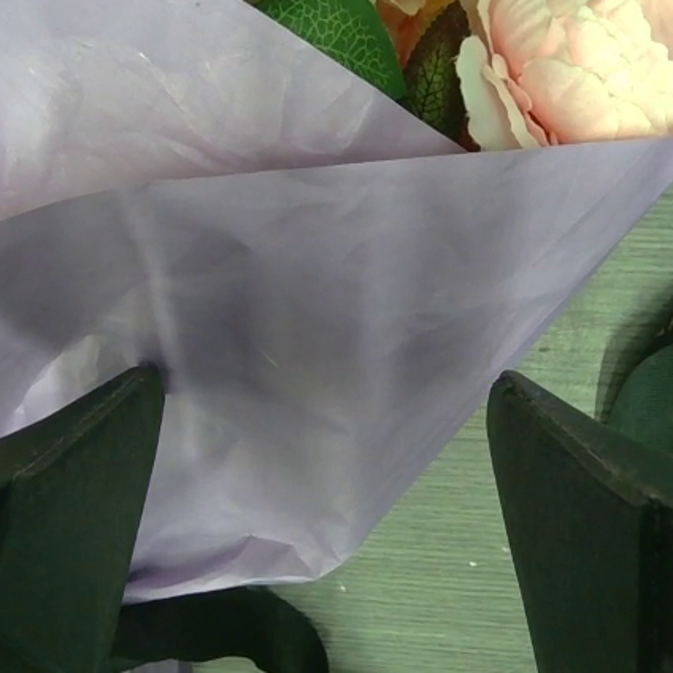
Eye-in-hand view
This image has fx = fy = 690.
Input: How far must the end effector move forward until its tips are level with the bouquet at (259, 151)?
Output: 25 mm ahead.
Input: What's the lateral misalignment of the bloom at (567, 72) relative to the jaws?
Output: Approximately 51 mm right.
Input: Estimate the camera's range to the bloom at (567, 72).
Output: Its depth is about 141 mm.
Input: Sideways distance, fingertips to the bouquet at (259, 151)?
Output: I'd say 11 mm left.
